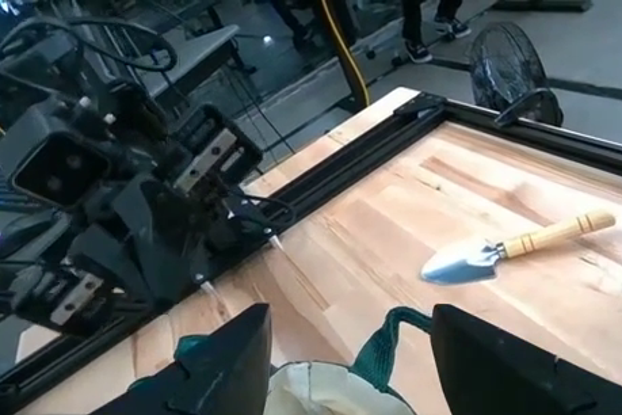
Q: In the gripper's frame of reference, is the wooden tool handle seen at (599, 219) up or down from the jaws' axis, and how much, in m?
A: Down: 0.059 metres
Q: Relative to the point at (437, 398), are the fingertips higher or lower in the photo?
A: Higher
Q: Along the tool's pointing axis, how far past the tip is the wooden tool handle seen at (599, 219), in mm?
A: 274 millimetres
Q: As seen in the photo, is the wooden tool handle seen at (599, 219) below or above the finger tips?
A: Above
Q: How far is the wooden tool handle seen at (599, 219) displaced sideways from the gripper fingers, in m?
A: Right: 0.239 metres
